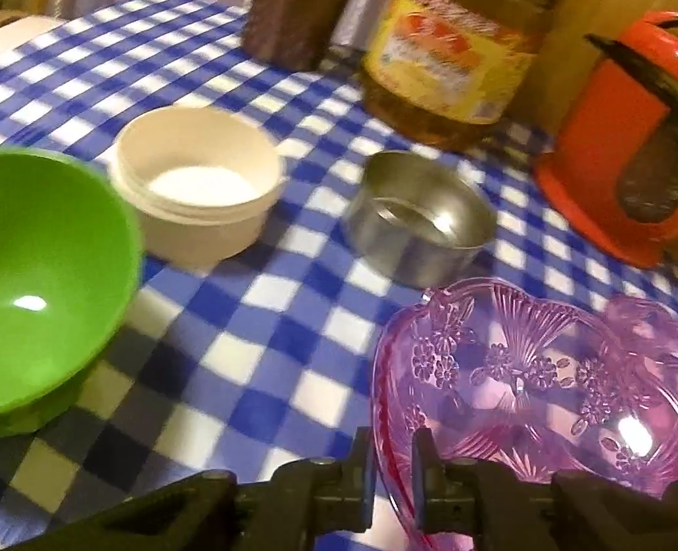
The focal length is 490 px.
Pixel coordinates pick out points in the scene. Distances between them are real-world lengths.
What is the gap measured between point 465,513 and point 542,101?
67.1 centimetres

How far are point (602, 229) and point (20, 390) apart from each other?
55.0cm

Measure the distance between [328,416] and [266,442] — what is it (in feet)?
0.13

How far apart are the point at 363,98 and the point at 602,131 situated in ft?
0.86

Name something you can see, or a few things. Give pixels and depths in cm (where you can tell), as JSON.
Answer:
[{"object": "pink patterned glass plate", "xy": [548, 377]}, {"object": "blue-checked tablecloth", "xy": [226, 325], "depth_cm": 28.1}]

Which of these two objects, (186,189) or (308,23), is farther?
(308,23)

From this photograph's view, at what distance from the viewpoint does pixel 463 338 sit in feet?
0.70

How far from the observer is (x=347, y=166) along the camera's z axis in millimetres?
437

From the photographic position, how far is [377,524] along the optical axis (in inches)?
8.75

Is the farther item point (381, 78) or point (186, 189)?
point (381, 78)

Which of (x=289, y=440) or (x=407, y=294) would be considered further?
(x=407, y=294)

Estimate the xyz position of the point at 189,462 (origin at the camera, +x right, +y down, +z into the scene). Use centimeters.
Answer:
(-7.5, 8.9, 21.8)

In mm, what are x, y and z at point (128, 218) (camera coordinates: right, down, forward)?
(-96, -27, 207)

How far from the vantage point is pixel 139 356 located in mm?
248

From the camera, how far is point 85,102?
0.38 metres

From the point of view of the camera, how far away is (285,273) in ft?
1.06

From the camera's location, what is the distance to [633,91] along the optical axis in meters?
0.40

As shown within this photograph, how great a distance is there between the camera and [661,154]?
0.40 m
